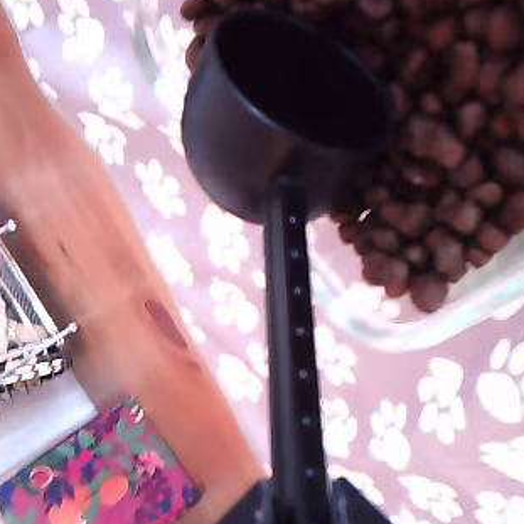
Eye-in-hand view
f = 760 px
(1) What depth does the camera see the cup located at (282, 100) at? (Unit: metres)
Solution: 0.175 m
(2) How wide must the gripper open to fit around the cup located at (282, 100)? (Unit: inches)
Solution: 1.6 in
